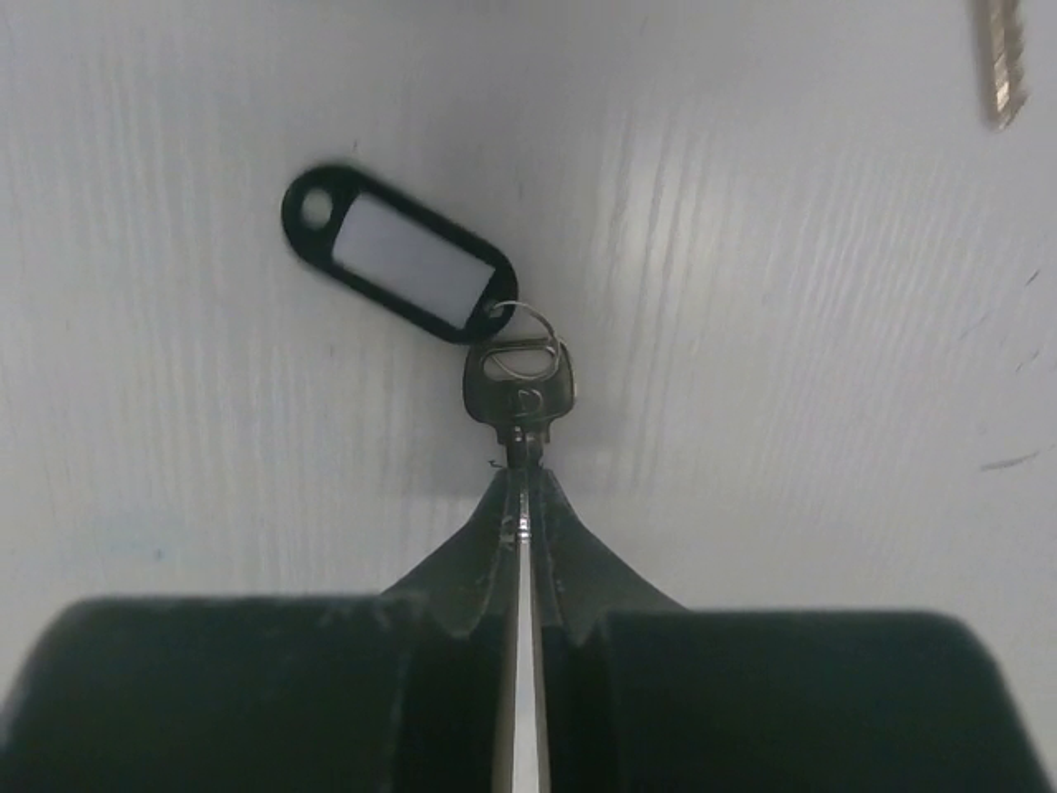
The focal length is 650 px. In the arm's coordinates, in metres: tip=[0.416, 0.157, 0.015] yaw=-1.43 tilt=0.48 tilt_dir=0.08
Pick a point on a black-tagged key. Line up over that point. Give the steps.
Black-tagged key: at (522, 385)
Going straight down, the gripper lands at: (524, 477)
Offset right in the image ~ 0.001 m
Offset up in the image ~ 0.025 m
Image right, in the arm's axes = (cos(yaw), sin(yaw)) = (cos(-1.43), sin(-1.43)) = (0.140, -0.990)
Image up, in the arm's axes = (-sin(yaw), cos(yaw)) = (0.990, 0.140)
Move = offset right * image right + offset up * image up = 0.001 * (0.140, -0.990) + 0.025 * (0.990, 0.140) = (0.025, 0.003) m
Goal = tip + move = (0.416, 0.157) + (0.025, 0.003) = (0.441, 0.160) m
Distance to move = sqrt(0.025**2 + 0.003**2) = 0.025 m
Already lined up (within 0.02 m)? 0.025 >= 0.02, so no
